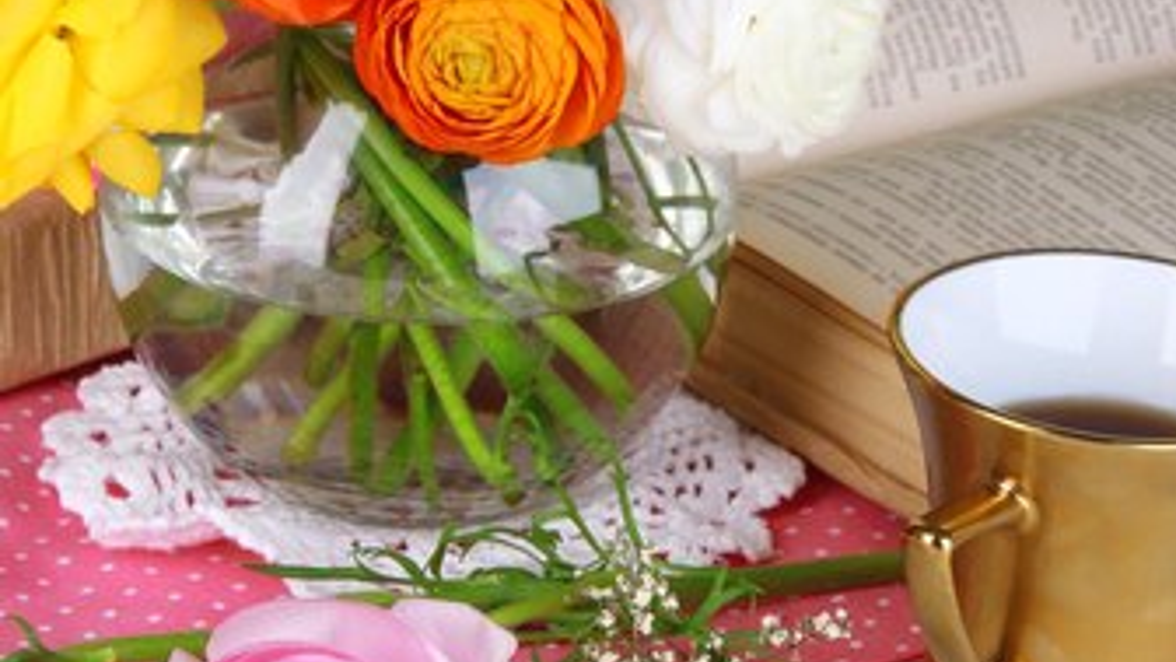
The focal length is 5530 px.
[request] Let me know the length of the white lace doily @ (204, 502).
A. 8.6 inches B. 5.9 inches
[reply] B. 5.9 inches
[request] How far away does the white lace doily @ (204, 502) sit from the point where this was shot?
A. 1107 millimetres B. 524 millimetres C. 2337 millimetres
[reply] A. 1107 millimetres
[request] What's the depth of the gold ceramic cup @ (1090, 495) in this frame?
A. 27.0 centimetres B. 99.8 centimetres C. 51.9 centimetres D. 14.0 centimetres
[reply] B. 99.8 centimetres
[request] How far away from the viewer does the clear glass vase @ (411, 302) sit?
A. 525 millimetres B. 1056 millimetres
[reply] B. 1056 millimetres
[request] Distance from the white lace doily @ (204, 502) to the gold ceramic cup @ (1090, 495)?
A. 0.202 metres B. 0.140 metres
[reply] A. 0.202 metres
